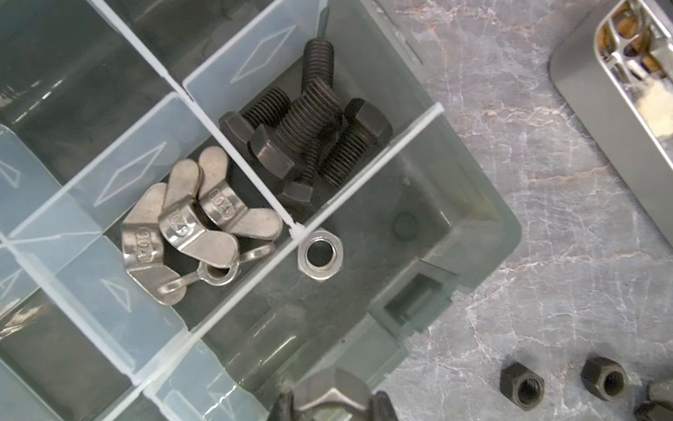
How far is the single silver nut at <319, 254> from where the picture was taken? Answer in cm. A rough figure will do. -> 17
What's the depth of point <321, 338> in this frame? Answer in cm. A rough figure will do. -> 17
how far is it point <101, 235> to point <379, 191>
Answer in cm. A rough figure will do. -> 14
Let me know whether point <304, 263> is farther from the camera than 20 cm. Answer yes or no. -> No.
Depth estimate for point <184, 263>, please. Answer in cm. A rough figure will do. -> 15
